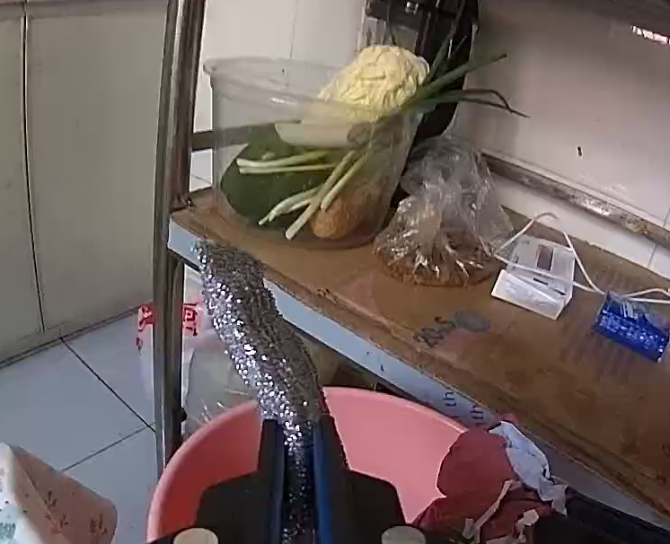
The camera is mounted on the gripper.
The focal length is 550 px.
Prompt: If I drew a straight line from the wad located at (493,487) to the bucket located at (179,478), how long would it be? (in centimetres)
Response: 16.9 cm

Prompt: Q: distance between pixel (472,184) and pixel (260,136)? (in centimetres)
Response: Estimated: 23.4 cm.

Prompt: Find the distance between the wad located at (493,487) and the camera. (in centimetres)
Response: Maybe 18.9 cm.

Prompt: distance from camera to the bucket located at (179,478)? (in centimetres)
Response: Depth: 27.3 cm.

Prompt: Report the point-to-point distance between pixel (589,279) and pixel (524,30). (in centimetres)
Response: Around 34.3 cm.

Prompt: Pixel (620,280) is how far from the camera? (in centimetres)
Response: About 59.6 cm from the camera.

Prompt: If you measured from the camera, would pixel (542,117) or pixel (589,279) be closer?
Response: Pixel (589,279) is nearer.

